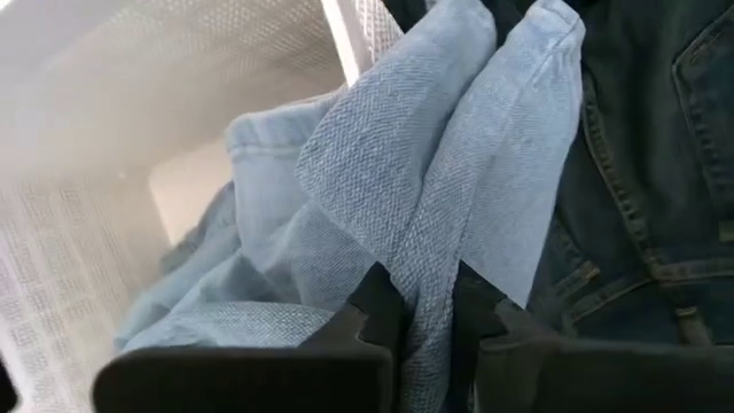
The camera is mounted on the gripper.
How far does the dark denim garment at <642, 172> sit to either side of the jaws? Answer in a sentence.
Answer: Centering the tool tip on the dark denim garment at <642, 172> calls for a sideways translation of 202mm to the right.
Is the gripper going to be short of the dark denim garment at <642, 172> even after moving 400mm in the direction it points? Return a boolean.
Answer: False
